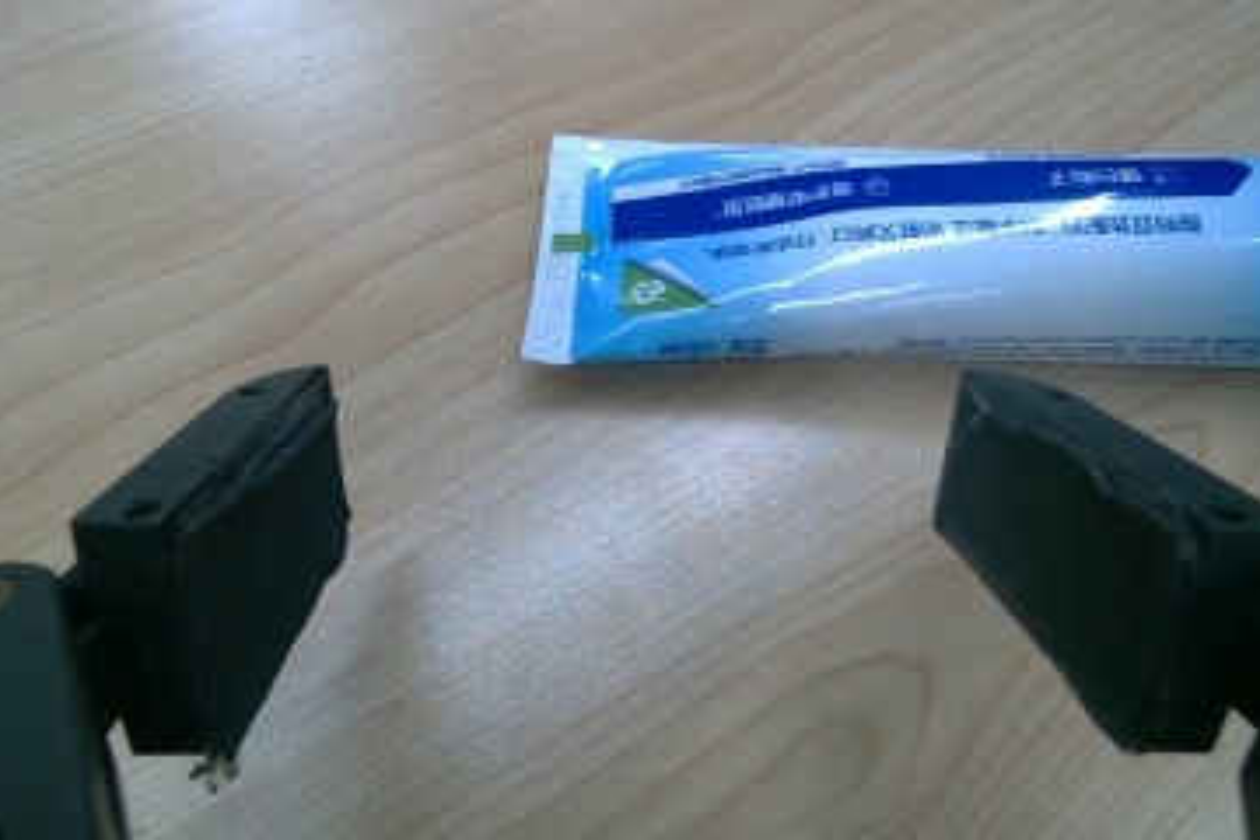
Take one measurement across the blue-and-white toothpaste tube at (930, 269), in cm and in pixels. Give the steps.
Actual size ≈ 3.8 cm
Edge pixels: (930, 353), (932, 150)
Size in the image = sqrt((932 - 930)^2 + (353 - 150)^2) = 203 px
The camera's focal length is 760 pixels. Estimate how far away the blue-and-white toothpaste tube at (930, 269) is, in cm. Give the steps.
Distance from the camera = focal length * actual size / size in the image = 760 * 3.8 / 203 = 14.2 cm
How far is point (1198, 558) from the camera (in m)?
0.065
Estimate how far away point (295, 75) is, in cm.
18.1
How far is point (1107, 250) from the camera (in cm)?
12.6
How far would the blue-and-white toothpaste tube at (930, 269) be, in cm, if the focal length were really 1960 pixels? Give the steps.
Distance from the camera = focal length * actual size / size in the image = 1960 * 3.8 / 203 = 36.7 cm
